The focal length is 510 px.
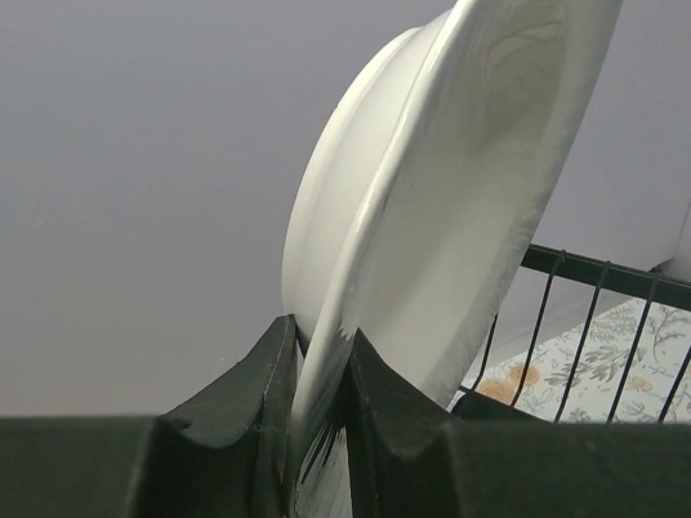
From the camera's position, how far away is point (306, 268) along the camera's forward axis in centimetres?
12.8

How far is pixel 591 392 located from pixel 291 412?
47.5cm

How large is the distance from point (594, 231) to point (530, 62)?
402 millimetres

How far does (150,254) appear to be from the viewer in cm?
33.3

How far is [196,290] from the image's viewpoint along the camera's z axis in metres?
0.363

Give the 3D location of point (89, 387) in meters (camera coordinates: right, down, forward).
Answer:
(-0.192, 0.096, 0.367)

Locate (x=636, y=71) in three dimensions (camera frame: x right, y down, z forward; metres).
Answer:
(0.244, -0.158, 0.435)

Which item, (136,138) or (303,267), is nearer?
(303,267)

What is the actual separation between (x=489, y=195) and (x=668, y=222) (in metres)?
0.465

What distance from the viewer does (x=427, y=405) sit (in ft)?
0.279

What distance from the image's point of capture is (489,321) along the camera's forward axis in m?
0.251

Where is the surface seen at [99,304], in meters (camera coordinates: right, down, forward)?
(-0.168, 0.031, 0.336)

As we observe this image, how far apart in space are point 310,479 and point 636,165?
1.653ft

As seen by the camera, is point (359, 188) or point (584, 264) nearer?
point (359, 188)

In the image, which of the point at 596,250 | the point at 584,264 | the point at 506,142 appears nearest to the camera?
the point at 506,142

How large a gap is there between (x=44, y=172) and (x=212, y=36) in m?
0.122

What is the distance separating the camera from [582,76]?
19.4 centimetres

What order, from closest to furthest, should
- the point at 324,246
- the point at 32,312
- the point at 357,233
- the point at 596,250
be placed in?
the point at 357,233 < the point at 324,246 < the point at 32,312 < the point at 596,250

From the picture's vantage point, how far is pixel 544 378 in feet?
1.688

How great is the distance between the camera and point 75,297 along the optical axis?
1.068 ft

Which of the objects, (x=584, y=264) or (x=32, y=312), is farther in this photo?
(x=32, y=312)

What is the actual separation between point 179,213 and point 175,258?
0.034 meters

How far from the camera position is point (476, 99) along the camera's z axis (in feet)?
0.612
